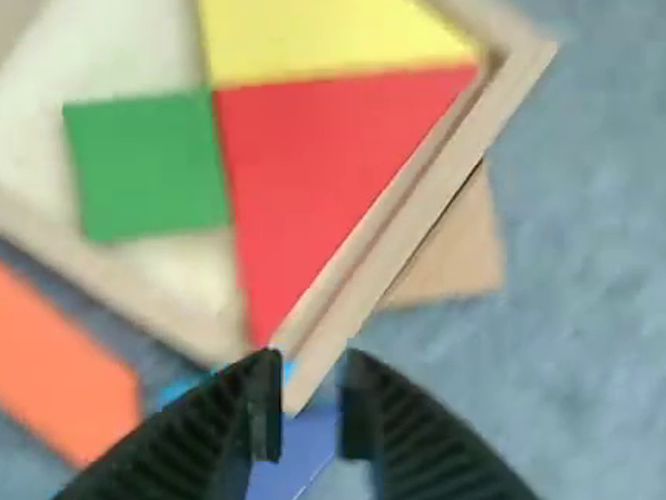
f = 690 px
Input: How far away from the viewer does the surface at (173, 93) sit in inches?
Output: 6.6 inches
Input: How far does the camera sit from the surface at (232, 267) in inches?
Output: 7.1 inches
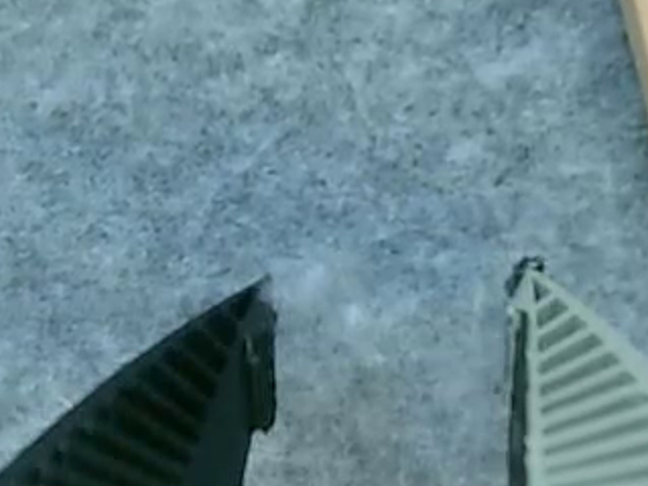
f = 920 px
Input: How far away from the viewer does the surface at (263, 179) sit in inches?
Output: 5.2 inches
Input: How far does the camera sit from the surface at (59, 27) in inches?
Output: 5.0 inches
